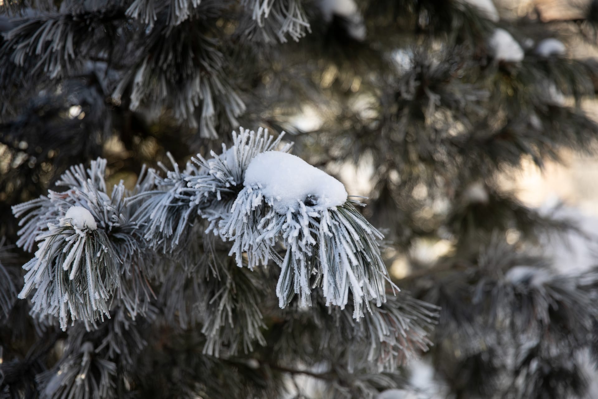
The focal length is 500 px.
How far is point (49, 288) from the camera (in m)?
0.360
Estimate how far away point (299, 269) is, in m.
0.350
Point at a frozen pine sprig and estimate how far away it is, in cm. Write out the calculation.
Position in the image: (81, 249)
Edge pixels: (78, 165), (87, 327)
Size in pixels = sqrt((87 - 78)**2 + (327 - 165)**2) = 162 px
Actual size ~ 12.4 cm
Distance = focal length * actual size / size in pixels = 500 * 12.4 / 162 = 38.3 cm
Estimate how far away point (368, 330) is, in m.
0.476
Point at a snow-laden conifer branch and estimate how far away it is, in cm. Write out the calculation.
Position in the image: (271, 218)
Edge pixels: (157, 177), (386, 272)
Size in pixels = sqrt((386 - 157)**2 + (272 - 177)**2) = 248 px
Actual size ~ 17.9 cm
Distance = focal length * actual size / size in pixels = 500 * 17.9 / 248 = 36.1 cm
